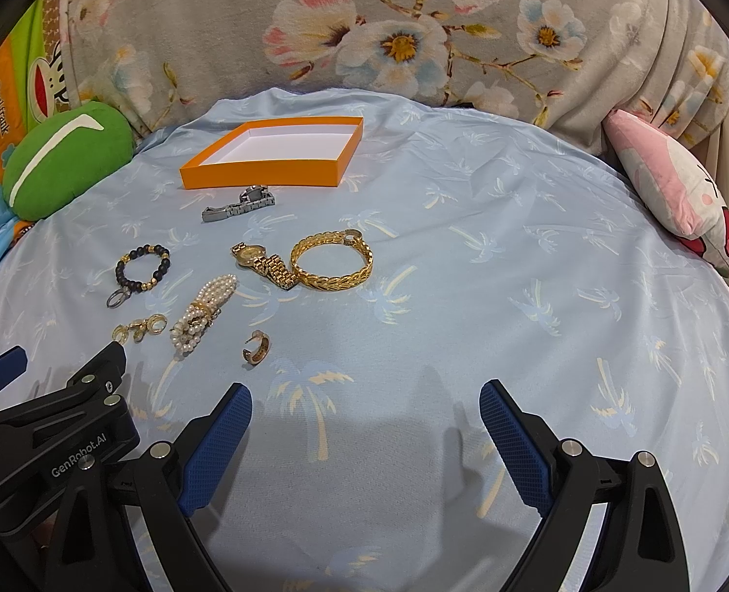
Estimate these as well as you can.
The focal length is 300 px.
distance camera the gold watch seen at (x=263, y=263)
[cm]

20 centimetres

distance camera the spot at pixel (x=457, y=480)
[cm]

11 centimetres

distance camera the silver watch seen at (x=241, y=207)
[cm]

26 centimetres

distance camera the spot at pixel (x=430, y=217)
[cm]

27 centimetres

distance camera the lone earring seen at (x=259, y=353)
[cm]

15 centimetres

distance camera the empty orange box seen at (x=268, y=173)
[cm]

30 centimetres

